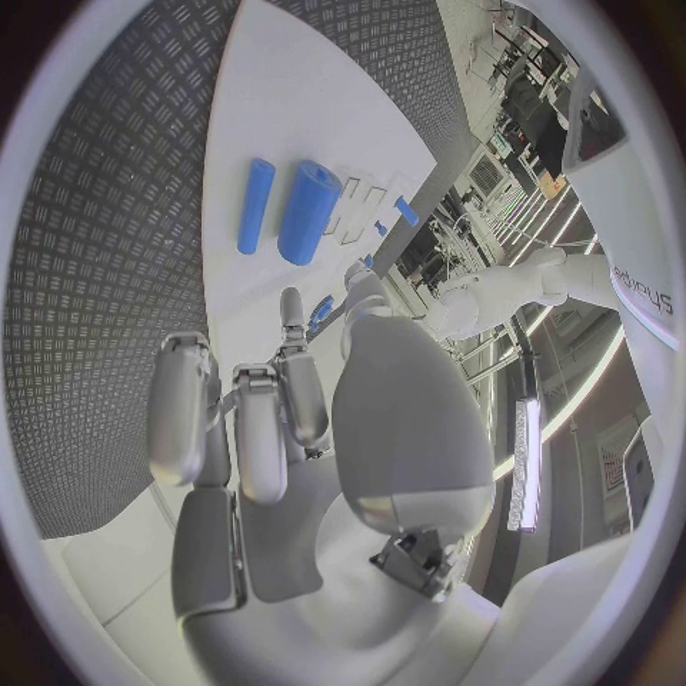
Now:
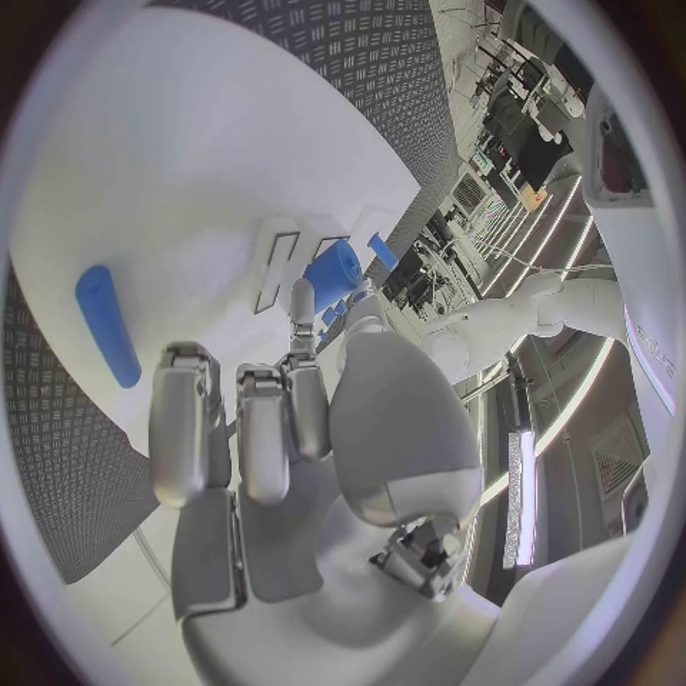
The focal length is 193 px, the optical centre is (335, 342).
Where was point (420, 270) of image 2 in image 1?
[435, 248]
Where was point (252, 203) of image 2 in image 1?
[332, 153]
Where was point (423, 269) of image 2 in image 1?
[438, 247]
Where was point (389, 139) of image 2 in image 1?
[412, 122]
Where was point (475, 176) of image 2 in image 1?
[492, 159]
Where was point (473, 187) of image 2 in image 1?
[491, 170]
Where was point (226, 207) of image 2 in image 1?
[321, 151]
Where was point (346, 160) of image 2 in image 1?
[384, 135]
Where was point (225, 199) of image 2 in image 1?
[321, 146]
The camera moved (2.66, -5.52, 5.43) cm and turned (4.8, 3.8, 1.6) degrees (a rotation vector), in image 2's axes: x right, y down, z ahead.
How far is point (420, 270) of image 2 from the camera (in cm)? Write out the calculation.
Same point in image 1: (435, 248)
Lens distortion: too large to triangulate
Depth: about 165.5 cm
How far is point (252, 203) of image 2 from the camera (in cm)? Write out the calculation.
Same point in image 1: (332, 153)
Lens distortion: too large to triangulate
Depth: about 8.0 cm
